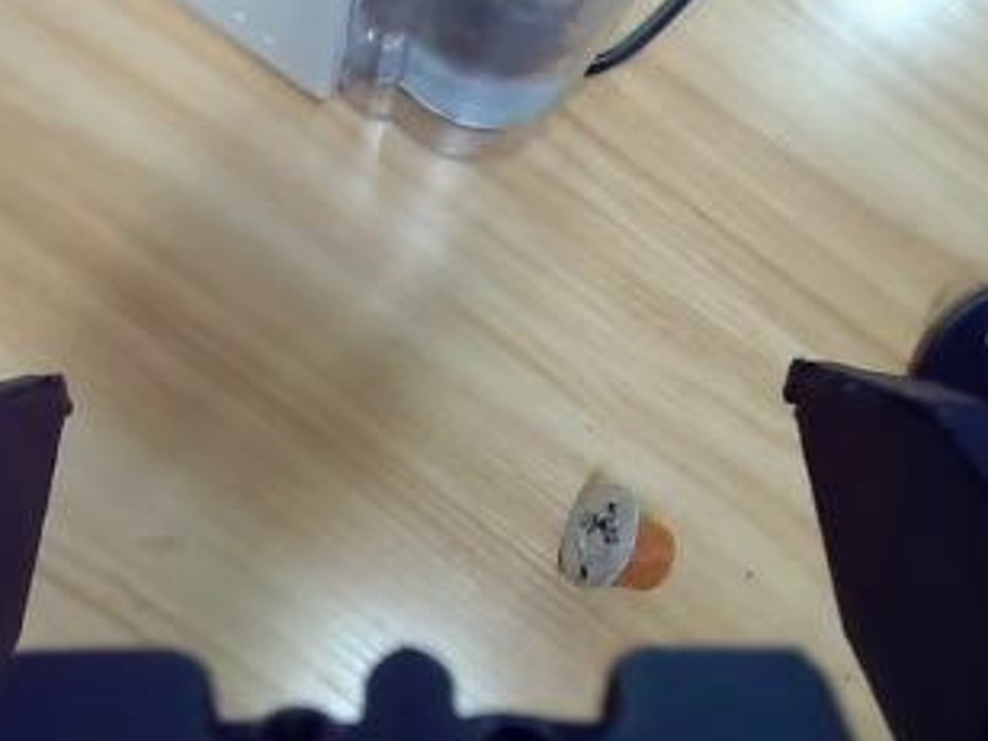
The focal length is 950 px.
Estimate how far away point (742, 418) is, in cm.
33.9
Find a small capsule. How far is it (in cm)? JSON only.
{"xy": [617, 534], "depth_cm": 32.2}
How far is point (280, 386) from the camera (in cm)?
31.7
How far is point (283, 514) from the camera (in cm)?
31.2
